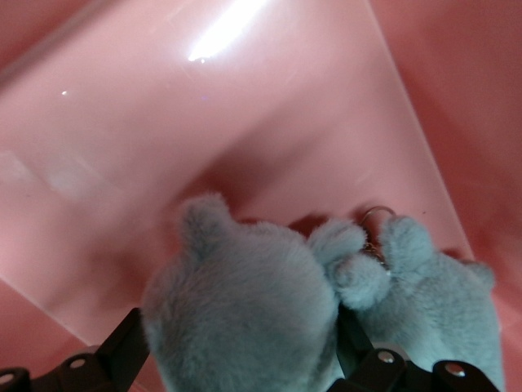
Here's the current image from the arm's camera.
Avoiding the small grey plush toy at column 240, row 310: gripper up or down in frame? Down
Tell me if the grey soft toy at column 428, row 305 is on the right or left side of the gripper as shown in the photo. Right
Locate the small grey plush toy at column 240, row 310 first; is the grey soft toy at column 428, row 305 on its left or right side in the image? Right
